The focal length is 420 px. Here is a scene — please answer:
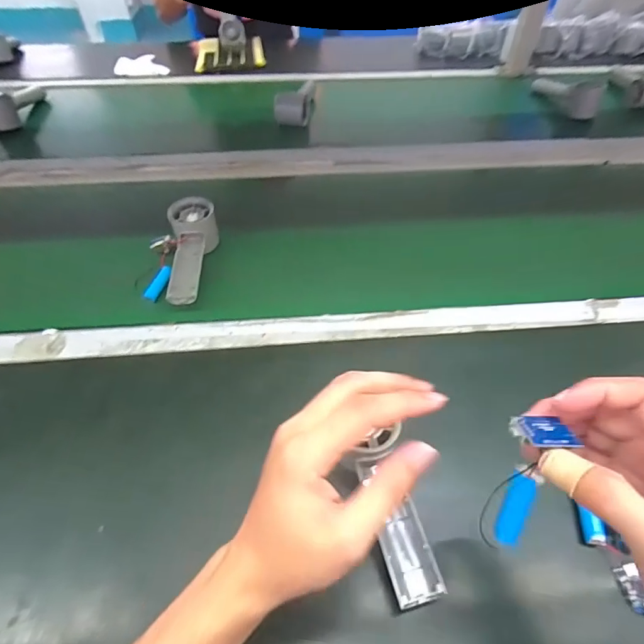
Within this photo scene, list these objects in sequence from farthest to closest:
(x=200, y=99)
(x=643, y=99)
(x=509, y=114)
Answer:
1. (x=200, y=99)
2. (x=509, y=114)
3. (x=643, y=99)

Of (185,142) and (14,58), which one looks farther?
(185,142)

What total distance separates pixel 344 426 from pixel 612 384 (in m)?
0.137

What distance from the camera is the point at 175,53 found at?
1.198 metres

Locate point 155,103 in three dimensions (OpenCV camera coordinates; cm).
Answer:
(-44.7, -58.8, 112.8)

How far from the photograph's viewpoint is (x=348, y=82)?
0.935 metres

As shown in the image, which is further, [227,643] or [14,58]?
[14,58]

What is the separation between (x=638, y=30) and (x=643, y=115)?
0.318 meters

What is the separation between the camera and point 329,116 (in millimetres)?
962

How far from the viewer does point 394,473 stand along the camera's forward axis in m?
0.215

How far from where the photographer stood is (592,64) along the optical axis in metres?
1.011

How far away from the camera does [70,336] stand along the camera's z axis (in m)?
0.471

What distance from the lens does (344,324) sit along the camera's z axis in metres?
0.483

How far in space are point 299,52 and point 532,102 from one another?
0.693 m

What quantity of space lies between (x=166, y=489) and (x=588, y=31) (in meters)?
1.253

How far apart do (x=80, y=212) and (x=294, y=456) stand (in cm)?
108.8

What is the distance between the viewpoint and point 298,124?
2.525ft

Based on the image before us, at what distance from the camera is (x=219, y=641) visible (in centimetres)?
21.6

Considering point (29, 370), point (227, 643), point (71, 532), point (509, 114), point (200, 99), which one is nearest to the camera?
point (227, 643)

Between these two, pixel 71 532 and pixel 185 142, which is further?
pixel 185 142

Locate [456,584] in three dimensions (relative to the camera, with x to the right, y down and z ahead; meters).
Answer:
(0.142, 0.277, 0.442)

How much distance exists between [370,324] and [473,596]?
0.303 meters

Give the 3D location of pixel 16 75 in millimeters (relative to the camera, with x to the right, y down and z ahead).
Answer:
(-720, -581, 986)
